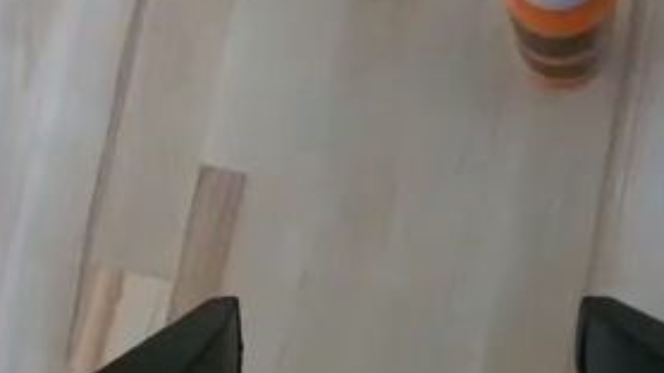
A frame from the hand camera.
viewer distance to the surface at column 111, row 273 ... 34.1 cm.
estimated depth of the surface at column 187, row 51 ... 34.3 cm.
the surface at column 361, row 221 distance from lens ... 31.0 cm.
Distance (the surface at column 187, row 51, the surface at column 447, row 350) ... 17.0 cm.
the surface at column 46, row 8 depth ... 36.9 cm.
